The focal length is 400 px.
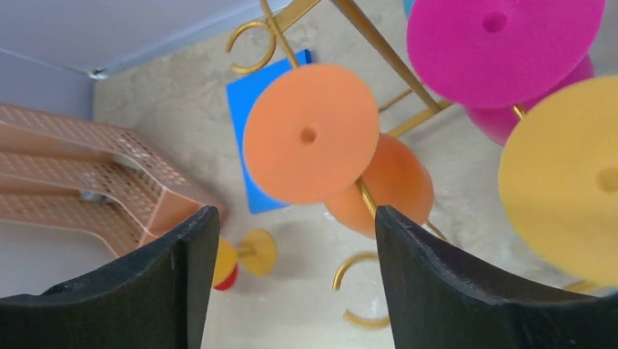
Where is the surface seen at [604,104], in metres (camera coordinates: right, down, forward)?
(0.108, -0.025, 0.144)

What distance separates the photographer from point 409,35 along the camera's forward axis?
18.4 cm

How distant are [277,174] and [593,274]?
136 millimetres

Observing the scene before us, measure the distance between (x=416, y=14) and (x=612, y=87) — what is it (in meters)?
0.08

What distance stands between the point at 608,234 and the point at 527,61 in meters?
0.07

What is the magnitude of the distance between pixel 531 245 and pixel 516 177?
0.03 meters

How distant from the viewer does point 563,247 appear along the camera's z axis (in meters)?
0.15

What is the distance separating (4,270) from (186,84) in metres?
0.43

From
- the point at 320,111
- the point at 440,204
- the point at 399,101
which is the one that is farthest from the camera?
the point at 399,101

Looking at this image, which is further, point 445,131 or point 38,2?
point 38,2

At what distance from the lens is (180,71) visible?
77.0 centimetres

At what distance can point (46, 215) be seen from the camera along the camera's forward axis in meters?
0.69

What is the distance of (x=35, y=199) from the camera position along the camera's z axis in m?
0.70

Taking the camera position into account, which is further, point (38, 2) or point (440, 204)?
point (38, 2)

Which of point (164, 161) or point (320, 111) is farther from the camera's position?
point (164, 161)

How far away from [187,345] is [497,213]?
0.44m

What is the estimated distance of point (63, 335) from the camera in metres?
0.05

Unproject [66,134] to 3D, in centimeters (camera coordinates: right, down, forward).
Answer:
(-40.9, -6.8, 65.4)

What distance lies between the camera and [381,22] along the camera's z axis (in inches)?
22.06

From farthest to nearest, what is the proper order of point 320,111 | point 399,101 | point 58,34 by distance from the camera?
point 58,34
point 399,101
point 320,111

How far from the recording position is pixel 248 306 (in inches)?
24.99

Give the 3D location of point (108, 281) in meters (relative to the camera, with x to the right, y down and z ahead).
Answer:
(-0.040, 0.021, 0.077)

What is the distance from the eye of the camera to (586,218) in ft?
0.47
